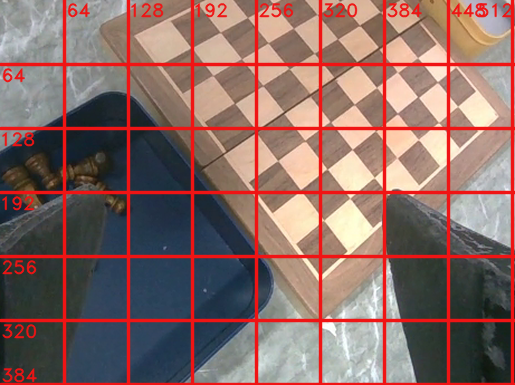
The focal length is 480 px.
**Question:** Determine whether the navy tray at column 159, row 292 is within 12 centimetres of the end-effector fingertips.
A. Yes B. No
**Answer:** B

